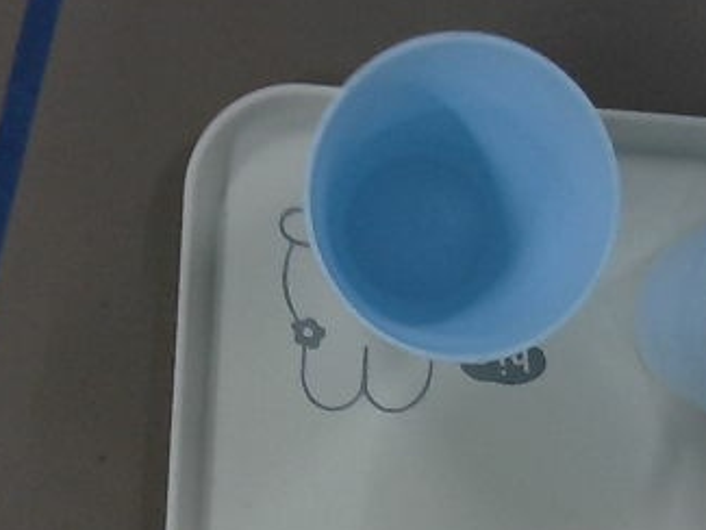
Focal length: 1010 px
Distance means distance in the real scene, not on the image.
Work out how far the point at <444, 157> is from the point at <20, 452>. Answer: Approx. 16.5 centimetres.
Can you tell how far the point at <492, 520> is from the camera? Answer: Approx. 32.8 centimetres.
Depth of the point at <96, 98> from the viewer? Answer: Approx. 32.7 centimetres.
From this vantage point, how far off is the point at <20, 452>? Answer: Approx. 31.8 centimetres.
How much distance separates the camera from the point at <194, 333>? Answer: Approx. 32.0 centimetres.
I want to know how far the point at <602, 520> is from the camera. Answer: Approx. 33.1 centimetres.
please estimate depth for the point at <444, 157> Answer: Approx. 32.9 centimetres.
